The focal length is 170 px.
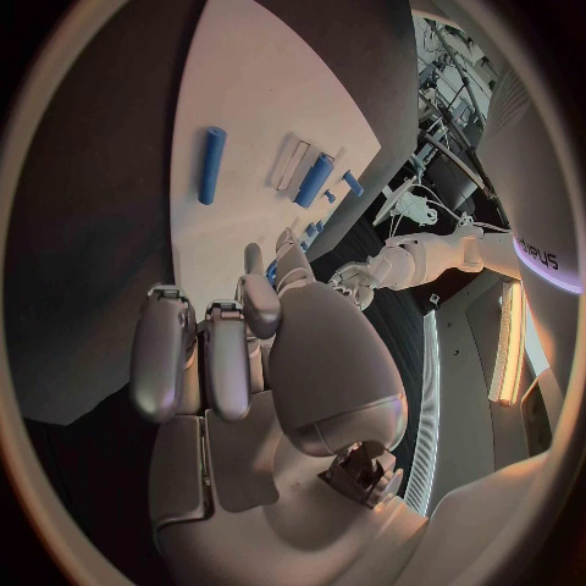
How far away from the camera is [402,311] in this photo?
6.149 feet

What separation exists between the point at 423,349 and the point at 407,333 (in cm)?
61.0

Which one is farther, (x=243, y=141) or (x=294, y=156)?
(x=294, y=156)

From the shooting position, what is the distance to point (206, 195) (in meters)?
0.11

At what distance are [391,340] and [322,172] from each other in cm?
172.5

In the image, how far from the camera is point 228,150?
10.9cm

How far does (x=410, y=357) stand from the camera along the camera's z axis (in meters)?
1.60

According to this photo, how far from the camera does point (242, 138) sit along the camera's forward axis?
0.354 ft

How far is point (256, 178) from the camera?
0.510 ft

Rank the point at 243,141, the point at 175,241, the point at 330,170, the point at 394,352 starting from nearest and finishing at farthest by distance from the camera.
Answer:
the point at 243,141 < the point at 175,241 < the point at 330,170 < the point at 394,352

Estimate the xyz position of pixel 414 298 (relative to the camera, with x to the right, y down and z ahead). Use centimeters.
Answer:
(226.9, 8.8, 243.6)

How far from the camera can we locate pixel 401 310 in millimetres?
1863

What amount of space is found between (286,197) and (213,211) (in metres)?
0.11

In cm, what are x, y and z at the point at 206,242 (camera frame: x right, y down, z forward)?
(-9.5, -4.7, 17.4)

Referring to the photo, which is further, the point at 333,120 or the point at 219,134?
the point at 333,120

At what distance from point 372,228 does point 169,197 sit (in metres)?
2.55

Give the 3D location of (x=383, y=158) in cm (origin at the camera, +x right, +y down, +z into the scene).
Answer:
(25.5, -28.7, 33.8)

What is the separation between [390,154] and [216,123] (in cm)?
47.0

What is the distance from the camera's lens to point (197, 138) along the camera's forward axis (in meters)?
0.08

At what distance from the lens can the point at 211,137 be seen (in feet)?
0.27

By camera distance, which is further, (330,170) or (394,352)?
(394,352)

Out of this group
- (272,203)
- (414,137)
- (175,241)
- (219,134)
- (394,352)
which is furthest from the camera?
(394,352)

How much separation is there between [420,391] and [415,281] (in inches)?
78.76
